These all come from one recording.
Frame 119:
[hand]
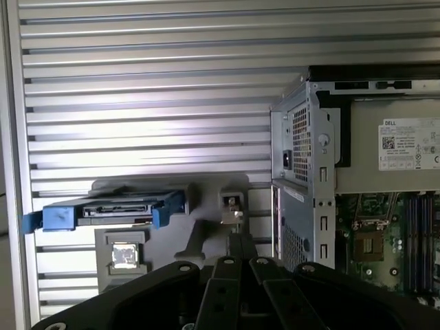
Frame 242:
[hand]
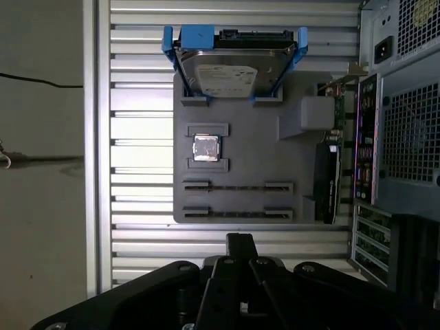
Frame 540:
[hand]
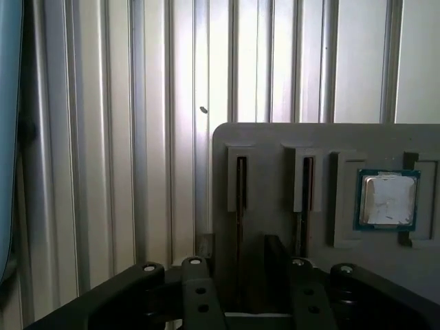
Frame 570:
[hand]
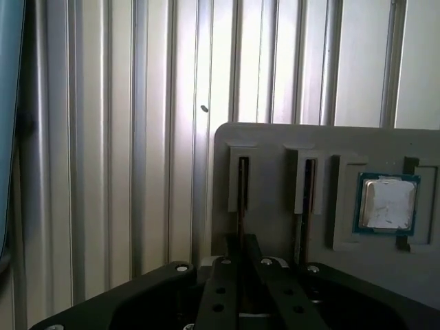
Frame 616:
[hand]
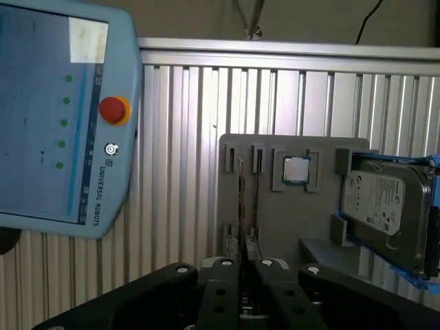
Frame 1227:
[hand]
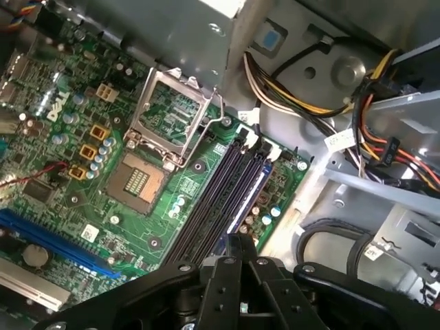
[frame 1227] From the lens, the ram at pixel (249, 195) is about 0.206m away.
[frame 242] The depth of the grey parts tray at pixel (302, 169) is 0.369m.
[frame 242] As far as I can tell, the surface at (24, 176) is 1.189m from the camera.
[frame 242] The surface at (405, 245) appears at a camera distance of 0.242m.
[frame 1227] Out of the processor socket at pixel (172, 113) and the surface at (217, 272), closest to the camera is the surface at (217, 272).
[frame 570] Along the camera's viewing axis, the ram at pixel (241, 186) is 0.152m out.
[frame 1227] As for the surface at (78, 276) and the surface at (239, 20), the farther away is the surface at (78, 276).
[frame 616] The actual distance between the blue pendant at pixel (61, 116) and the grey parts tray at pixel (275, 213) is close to 0.307m.
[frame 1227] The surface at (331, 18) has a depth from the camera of 0.218m.
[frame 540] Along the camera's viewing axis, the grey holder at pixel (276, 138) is 0.164m out.
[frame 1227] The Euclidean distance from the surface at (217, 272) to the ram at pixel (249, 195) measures 0.107m.
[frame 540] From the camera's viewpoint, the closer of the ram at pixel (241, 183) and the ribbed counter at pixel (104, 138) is the ram.
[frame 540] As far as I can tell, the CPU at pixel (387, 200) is 0.158m from the camera.
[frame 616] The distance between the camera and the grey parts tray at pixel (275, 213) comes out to 0.377m.
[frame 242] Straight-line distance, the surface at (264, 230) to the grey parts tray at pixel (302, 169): 0.099m.
